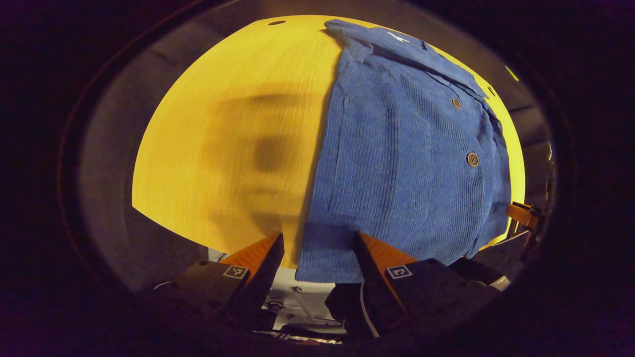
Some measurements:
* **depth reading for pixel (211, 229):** 147mm.
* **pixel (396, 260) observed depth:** 88mm.
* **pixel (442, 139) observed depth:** 150mm.
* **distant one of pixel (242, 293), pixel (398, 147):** Pixel (398, 147).
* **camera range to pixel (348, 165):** 146mm.
